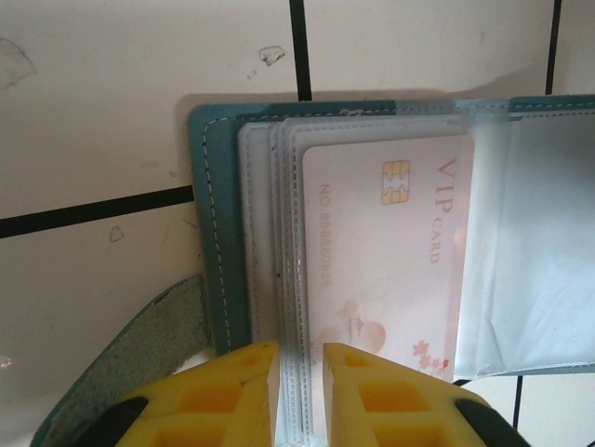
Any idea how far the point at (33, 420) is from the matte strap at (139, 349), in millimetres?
about 30mm
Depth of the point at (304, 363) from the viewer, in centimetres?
about 10.1cm
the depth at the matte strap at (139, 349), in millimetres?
about 88mm
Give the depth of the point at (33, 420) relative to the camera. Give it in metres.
about 0.087m
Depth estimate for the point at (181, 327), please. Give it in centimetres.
about 9.3cm
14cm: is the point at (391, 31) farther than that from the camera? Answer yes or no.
no
